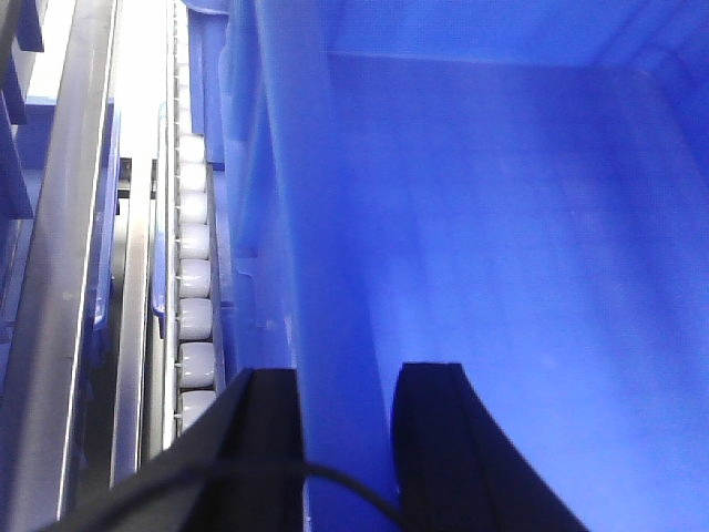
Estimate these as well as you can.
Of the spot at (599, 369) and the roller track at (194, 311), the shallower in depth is the spot at (599, 369).
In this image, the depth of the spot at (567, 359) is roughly twenty-nine centimetres.
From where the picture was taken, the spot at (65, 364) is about thirty-four centimetres away.
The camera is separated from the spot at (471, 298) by twenty-nine centimetres.
